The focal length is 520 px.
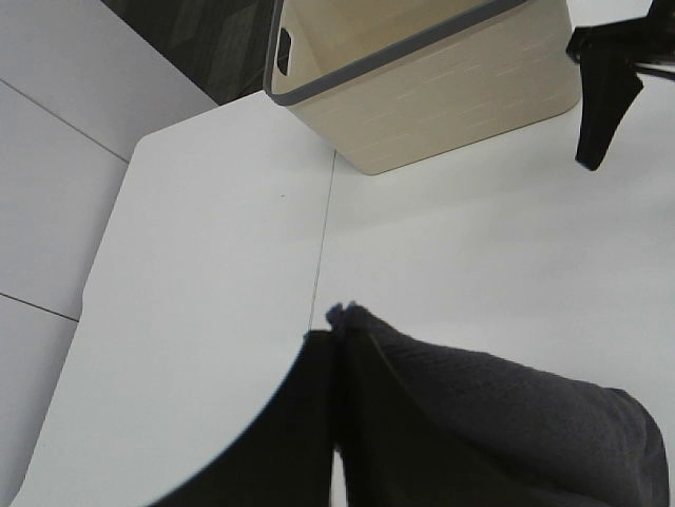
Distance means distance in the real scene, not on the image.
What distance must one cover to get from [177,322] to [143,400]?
5.04 inches

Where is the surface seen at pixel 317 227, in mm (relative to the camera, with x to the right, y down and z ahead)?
(-26, -4, 783)

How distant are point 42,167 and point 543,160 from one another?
0.939 m

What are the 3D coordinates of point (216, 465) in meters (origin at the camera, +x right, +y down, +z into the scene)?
(-0.015, 0.031, 0.068)

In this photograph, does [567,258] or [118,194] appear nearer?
[567,258]

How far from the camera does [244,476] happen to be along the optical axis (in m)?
0.065

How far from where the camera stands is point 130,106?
1.288m

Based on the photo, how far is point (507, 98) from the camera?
2.002ft

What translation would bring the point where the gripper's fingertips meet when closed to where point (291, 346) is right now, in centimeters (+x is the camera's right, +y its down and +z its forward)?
(-6.0, 12.7, 58.8)

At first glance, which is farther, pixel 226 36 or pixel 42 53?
pixel 226 36

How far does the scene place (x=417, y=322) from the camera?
0.620 meters

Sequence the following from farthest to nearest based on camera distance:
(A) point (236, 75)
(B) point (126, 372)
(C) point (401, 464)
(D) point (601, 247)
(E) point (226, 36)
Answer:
(E) point (226, 36) > (A) point (236, 75) > (B) point (126, 372) > (D) point (601, 247) > (C) point (401, 464)

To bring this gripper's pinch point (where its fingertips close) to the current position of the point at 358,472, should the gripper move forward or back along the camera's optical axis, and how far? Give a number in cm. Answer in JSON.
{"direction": "back", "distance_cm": 4.1}

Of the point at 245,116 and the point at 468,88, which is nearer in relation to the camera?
the point at 468,88

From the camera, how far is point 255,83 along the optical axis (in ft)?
8.195

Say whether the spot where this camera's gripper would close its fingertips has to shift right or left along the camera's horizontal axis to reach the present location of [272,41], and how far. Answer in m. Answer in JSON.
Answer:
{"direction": "left", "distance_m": 0.083}

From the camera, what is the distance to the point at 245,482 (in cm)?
6.3

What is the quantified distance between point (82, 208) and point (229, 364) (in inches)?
22.76

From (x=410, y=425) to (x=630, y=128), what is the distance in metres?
0.611

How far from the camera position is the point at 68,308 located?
3.429 feet

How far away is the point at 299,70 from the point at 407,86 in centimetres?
18.3

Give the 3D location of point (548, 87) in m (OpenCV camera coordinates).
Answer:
(0.242, -0.162, 0.595)

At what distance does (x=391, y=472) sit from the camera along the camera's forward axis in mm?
65

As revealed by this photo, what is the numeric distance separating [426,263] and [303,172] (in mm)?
302

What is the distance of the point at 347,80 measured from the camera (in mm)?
579

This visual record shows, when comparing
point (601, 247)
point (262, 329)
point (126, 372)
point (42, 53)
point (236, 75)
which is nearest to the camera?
point (601, 247)

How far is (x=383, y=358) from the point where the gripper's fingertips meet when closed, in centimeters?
2.2
